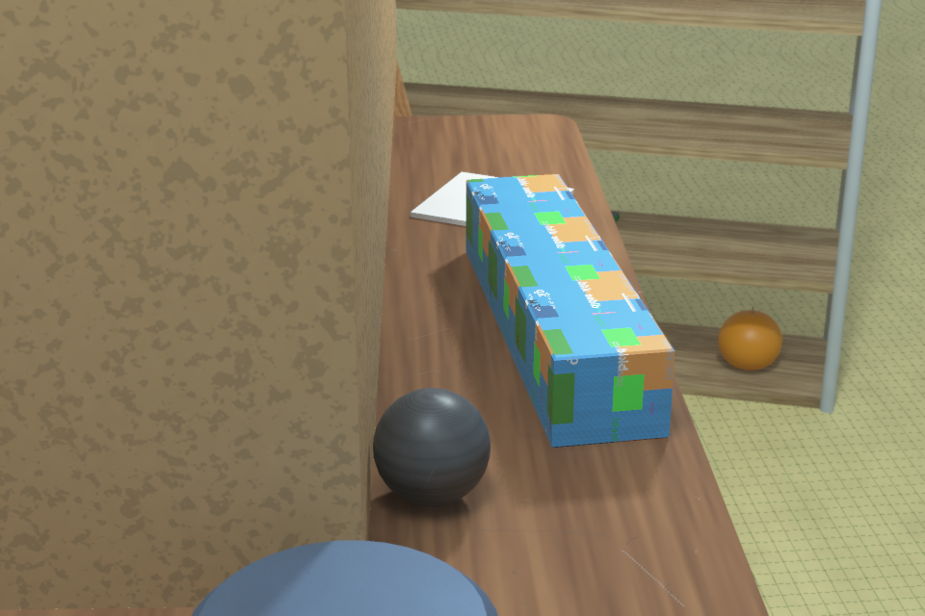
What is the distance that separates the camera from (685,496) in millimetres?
527

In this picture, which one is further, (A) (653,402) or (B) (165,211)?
(A) (653,402)

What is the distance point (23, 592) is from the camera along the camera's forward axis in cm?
46.6

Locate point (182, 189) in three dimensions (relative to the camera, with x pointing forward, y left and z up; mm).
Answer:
(411, 75, 32)

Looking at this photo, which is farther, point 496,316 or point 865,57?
point 865,57

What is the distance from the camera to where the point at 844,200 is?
5.703ft

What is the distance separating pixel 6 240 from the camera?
0.42 metres

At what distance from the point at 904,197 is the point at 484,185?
76.65 inches

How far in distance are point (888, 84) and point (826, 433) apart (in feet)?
4.84

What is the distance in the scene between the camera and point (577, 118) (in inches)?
72.94

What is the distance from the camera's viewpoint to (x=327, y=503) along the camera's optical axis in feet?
1.49

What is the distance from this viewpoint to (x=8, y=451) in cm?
44.5

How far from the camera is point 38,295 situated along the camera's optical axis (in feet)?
1.39

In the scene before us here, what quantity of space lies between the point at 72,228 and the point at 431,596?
0.458 feet

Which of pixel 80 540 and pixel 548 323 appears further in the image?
pixel 548 323

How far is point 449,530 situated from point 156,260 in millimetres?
147

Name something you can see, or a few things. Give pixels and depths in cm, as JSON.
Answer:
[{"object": "ball", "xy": [432, 447], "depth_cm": 49.8}]

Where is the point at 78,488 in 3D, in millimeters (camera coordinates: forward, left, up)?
(450, 113, -53)
